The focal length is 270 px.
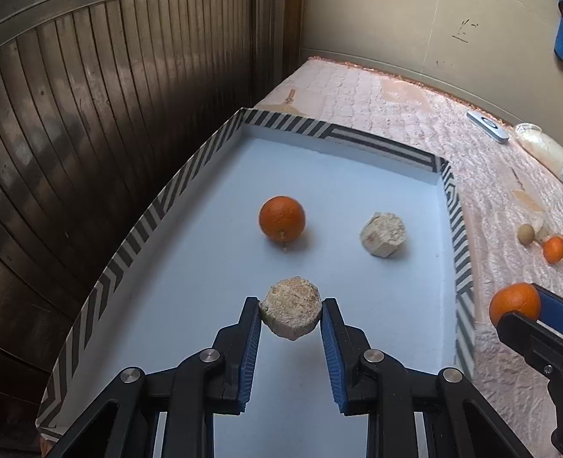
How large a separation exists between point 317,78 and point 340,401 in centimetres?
50.6

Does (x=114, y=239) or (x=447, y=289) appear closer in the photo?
(x=447, y=289)

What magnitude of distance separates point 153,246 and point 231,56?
448mm

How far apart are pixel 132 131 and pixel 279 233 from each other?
0.801ft

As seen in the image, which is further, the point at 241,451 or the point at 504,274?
the point at 504,274

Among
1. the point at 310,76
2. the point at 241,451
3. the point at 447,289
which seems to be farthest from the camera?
the point at 310,76

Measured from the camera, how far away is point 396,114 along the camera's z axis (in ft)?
1.190

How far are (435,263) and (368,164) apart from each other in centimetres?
12.4

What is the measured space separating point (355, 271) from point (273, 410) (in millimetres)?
109

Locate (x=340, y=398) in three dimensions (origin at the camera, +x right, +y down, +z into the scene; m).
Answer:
(0.018, 0.052, 0.068)

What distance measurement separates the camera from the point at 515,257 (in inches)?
7.70

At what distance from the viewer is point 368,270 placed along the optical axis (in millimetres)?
182

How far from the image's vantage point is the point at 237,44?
17.60 inches

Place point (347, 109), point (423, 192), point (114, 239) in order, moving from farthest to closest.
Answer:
1. point (347, 109)
2. point (114, 239)
3. point (423, 192)

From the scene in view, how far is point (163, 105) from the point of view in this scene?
0.317 m

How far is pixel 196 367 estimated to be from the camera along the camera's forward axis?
7.0 cm

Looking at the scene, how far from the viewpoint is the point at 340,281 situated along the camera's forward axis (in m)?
0.177

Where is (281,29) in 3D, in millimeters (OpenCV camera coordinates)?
(-5, -530, 555)

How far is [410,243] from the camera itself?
0.200m

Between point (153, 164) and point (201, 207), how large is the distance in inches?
7.23

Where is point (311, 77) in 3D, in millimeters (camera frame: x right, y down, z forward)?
(54, -287, 441)

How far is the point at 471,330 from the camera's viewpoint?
118mm

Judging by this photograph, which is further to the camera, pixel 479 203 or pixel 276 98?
pixel 276 98
